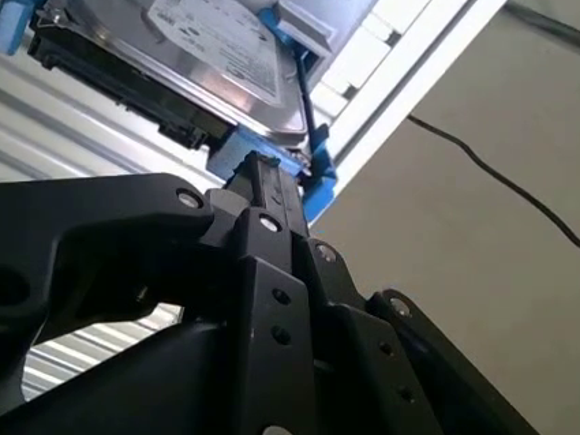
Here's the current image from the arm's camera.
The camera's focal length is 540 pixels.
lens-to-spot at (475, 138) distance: 1.276 meters
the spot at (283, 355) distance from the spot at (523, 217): 1.478 meters
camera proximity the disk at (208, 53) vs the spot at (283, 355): the spot at (283, 355)
